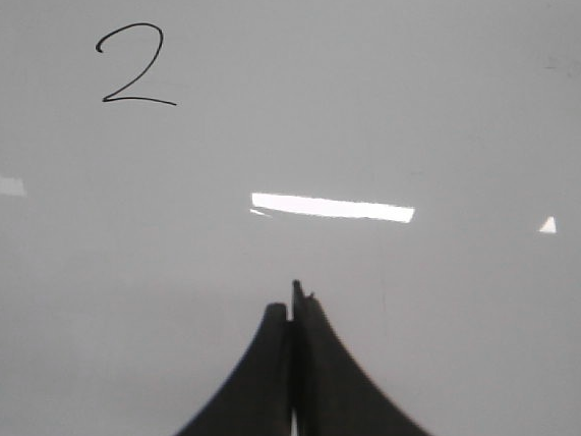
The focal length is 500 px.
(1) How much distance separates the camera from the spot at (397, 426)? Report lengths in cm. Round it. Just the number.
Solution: 7
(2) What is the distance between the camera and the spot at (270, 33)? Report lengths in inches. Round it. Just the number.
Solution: 15
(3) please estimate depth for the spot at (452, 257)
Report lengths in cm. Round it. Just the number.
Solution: 37
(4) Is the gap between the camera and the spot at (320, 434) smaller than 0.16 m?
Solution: Yes
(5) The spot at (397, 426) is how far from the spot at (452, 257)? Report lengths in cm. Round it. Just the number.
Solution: 32
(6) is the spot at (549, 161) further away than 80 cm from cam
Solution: No
